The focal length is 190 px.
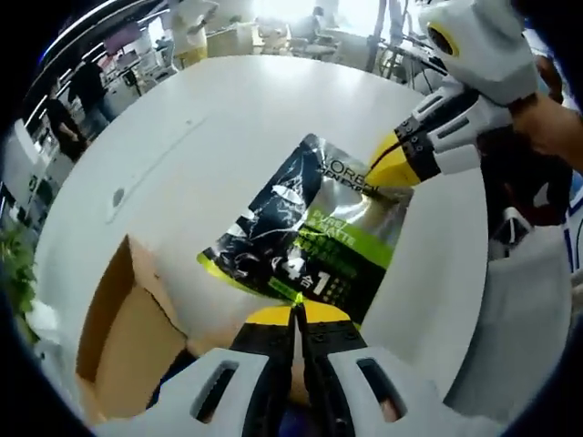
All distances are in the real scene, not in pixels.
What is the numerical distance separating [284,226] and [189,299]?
0.141 m

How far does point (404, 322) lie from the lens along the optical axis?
158 mm

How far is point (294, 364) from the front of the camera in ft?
0.473

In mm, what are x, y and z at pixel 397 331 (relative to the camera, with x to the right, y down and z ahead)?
(103, 119, 154)

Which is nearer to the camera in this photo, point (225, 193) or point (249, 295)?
point (249, 295)

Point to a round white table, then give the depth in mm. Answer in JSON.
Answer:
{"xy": [228, 118], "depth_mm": 320}

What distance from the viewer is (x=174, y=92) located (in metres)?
0.440

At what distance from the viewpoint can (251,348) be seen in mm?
60

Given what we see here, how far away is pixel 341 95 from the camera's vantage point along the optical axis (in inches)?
14.20

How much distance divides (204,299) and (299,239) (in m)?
0.127

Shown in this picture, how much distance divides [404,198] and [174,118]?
0.484m

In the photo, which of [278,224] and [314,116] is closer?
[278,224]

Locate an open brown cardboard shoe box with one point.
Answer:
[127, 328]

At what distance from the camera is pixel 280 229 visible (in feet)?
0.466

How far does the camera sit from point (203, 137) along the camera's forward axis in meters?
0.295

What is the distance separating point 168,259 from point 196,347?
0.154 metres

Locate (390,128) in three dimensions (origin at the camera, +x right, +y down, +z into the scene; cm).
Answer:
(17.1, -16.5, 30.3)

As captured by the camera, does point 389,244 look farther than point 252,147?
No

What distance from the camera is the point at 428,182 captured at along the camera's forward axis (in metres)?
0.244
